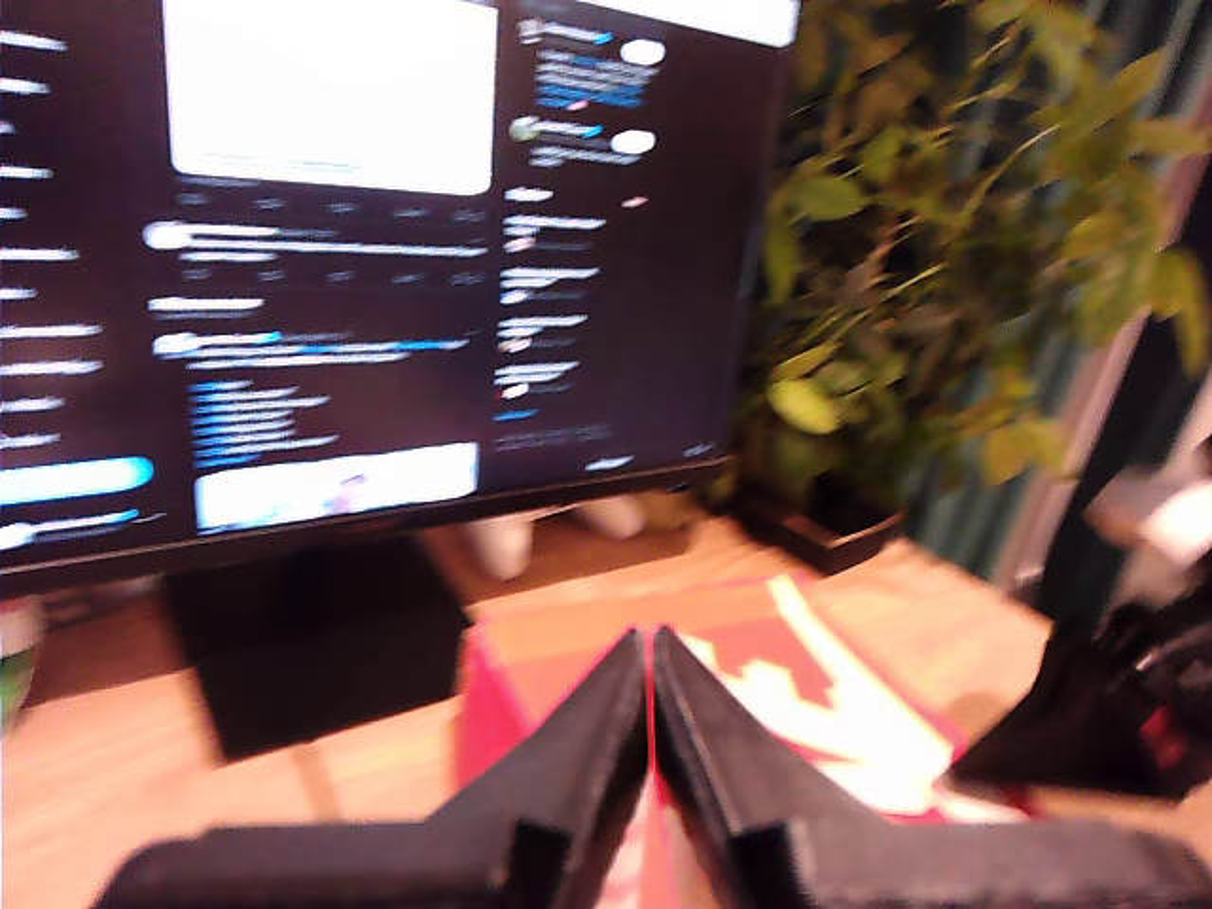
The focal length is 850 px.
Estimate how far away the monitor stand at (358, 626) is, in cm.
54.3
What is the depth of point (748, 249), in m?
0.58
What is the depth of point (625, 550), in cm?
74.2
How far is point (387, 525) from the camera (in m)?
0.50
